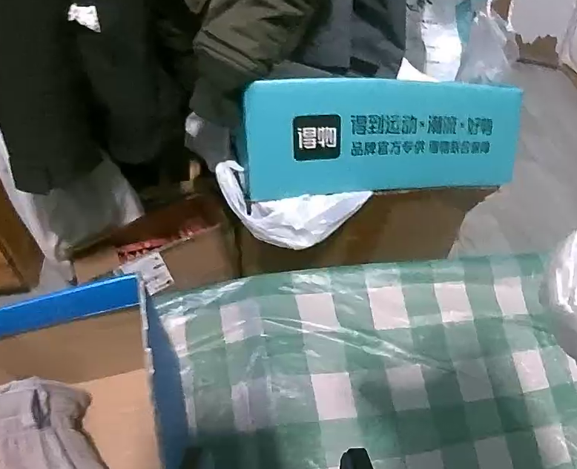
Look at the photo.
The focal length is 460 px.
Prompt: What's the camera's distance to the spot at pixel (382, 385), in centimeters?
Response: Somewhere near 31.4 cm.

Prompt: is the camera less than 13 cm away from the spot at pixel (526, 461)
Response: No

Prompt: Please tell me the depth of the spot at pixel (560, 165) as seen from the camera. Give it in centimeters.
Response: I'd estimate 112.9 cm.

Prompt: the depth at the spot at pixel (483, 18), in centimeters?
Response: It's 47.3 cm away.

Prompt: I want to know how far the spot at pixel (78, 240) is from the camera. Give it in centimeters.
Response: Looks like 70.7 cm.

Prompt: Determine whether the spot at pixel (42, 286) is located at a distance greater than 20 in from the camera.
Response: Yes

